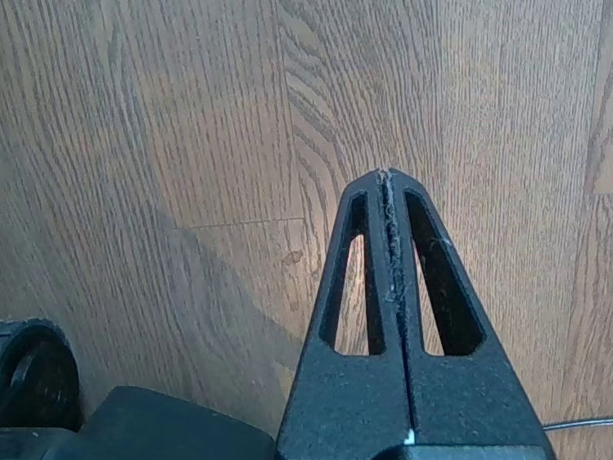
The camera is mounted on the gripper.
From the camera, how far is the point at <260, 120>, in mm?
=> 441 mm
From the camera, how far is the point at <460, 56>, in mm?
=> 403 mm
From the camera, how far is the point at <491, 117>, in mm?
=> 422 mm
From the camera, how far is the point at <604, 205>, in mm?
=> 446 mm
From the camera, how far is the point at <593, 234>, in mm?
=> 459 mm
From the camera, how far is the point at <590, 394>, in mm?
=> 537 mm
